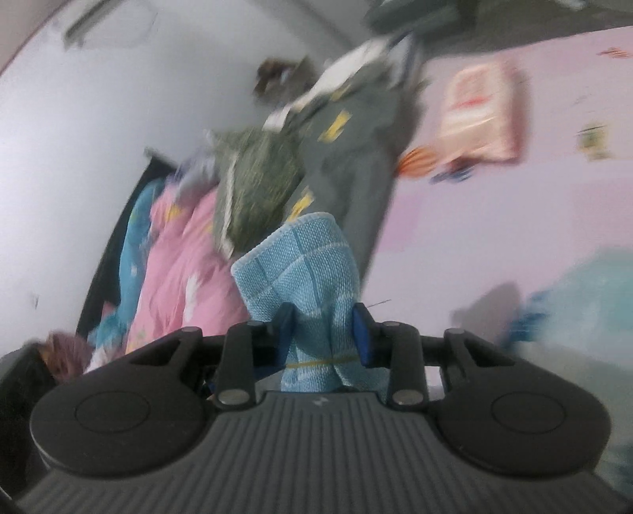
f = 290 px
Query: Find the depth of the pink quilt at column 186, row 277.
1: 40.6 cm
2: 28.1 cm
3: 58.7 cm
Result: 3
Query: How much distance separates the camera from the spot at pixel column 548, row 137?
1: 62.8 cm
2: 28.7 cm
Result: 2
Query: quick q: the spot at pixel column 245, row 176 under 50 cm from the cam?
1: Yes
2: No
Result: 2
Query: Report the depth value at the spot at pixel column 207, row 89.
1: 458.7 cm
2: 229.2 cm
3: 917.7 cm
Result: 2
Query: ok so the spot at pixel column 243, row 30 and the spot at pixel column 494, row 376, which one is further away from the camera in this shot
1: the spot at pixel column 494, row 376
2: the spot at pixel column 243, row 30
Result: 2
